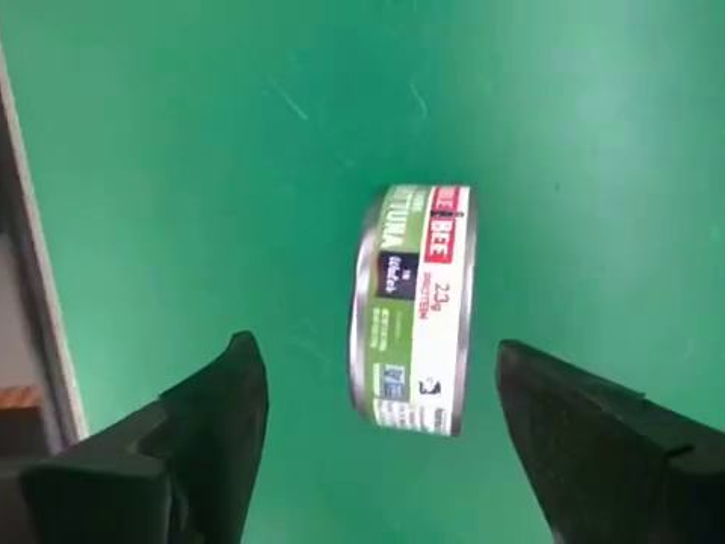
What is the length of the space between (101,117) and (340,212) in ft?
0.429

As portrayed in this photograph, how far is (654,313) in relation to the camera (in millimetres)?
192

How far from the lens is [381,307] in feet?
0.435

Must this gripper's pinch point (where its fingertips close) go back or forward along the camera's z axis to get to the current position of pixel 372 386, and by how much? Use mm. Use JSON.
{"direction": "forward", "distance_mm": 27}

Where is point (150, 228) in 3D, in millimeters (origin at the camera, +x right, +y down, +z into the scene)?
(-105, -21, 236)

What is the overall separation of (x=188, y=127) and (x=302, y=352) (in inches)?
4.65

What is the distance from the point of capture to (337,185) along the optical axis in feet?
0.698

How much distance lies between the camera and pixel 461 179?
0.201m

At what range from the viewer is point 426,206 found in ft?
0.452

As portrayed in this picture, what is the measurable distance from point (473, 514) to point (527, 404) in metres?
0.149

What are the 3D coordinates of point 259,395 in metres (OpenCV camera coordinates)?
(-0.021, 0.025, 0.098)

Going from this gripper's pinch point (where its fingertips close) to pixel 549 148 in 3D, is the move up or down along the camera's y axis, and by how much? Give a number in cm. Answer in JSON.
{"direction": "up", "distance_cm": 6.7}

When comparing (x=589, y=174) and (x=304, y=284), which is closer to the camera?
(x=589, y=174)

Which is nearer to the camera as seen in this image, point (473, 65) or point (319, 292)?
point (473, 65)

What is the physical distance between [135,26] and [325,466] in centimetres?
22.7

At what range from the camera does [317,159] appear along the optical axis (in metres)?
0.213

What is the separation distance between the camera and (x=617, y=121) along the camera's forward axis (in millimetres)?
187

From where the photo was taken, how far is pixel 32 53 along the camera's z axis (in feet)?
0.782

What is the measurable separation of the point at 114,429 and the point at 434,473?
0.182 meters

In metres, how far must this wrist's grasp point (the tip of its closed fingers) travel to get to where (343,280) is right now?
0.110

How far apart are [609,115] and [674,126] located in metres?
0.023

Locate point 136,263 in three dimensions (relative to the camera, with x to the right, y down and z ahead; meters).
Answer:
(-0.114, -0.004, 0.240)

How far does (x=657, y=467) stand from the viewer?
0.062 m

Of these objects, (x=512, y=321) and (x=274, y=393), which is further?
(x=274, y=393)

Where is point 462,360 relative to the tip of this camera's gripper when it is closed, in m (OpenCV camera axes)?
(0.020, 0.004, 0.019)
